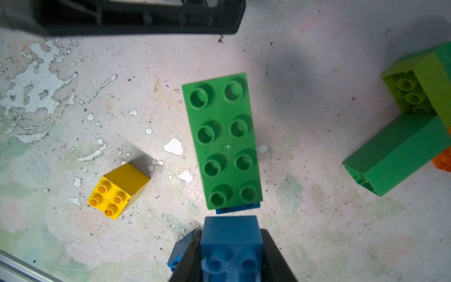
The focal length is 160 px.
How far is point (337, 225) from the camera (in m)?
0.203
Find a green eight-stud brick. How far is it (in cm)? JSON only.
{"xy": [223, 140], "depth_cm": 8.0}
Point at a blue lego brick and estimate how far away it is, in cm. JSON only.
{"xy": [230, 243], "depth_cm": 7.6}
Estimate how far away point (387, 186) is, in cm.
15.7
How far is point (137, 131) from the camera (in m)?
0.178
